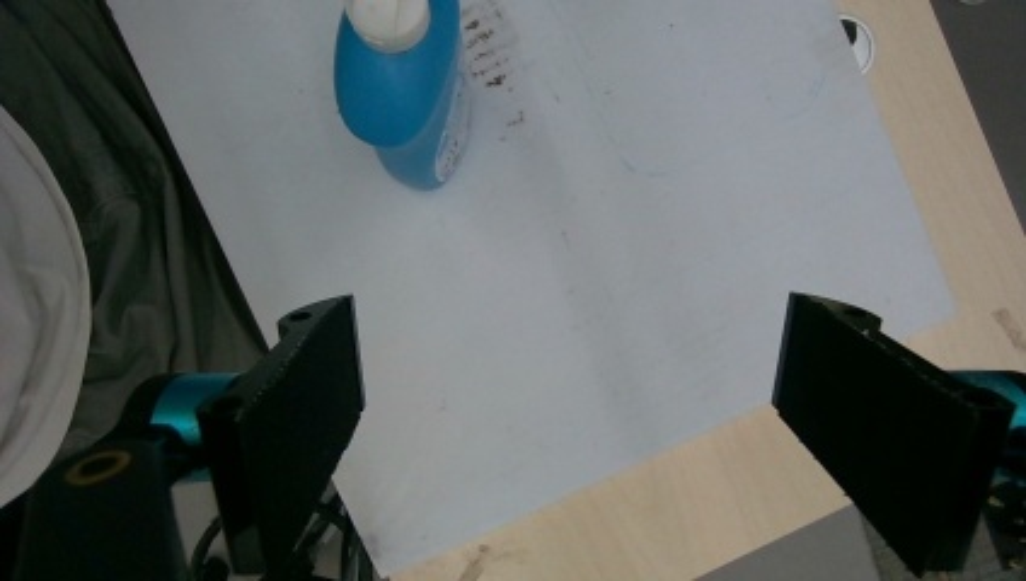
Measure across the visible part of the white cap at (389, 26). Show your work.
Physical size: about 2.9 cm
Edges: (354, 26), (427, 26)
Apparent size = 427 - 354 = 73 px
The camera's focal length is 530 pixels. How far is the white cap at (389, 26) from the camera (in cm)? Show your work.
Depth = focal length * physical size / apparent size = 530 * 2.9 / 73 = 21.1 cm
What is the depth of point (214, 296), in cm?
41.2
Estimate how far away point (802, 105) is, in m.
0.406
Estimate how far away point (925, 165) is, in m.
0.432
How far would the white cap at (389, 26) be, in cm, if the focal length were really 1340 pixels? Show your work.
Depth = focal length * physical size / apparent size = 1340 * 2.9 / 73 = 53.2 cm
